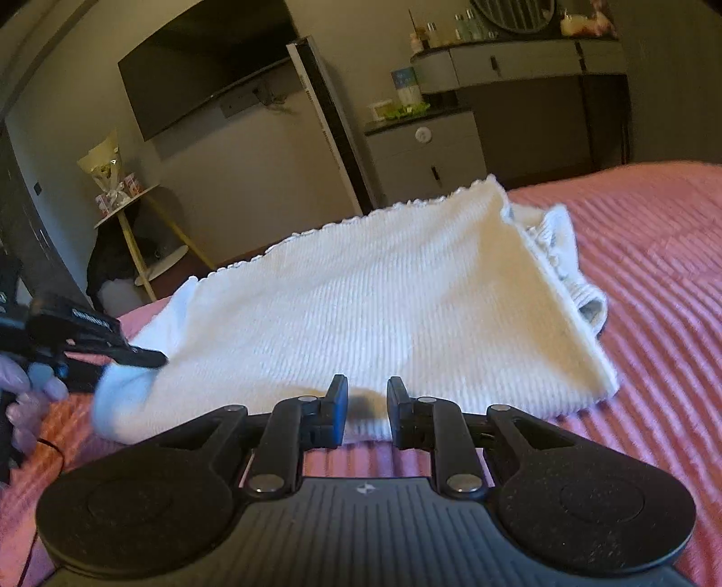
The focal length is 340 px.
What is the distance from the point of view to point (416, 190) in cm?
119.6

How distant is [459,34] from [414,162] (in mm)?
676

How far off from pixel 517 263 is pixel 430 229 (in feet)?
0.344

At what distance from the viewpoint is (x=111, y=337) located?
226 mm

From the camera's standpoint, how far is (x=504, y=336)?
17.4 cm

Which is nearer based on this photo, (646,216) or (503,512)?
(503,512)

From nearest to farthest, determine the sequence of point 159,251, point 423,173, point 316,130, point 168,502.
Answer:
1. point 168,502
2. point 423,173
3. point 316,130
4. point 159,251

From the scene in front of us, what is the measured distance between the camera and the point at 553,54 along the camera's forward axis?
810 mm

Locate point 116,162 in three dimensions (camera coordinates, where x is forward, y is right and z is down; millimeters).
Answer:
(1272, -1303, -751)

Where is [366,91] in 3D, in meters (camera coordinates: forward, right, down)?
(1.281, -0.001, -0.958)

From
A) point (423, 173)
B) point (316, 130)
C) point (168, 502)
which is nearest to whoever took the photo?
point (168, 502)

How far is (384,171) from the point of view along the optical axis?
115.7 cm

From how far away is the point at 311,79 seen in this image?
1.098 metres

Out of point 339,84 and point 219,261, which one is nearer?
point 339,84

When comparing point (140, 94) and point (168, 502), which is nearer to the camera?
point (168, 502)

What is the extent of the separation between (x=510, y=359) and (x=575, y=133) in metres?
1.765

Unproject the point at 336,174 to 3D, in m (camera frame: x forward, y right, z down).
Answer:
(1.618, -0.153, -0.669)

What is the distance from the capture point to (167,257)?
1698mm

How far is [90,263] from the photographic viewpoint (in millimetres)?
1512

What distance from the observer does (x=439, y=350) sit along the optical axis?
172 millimetres

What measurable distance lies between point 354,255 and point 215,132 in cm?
164.8

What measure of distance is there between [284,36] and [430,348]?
1619mm

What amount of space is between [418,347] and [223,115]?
1762 mm
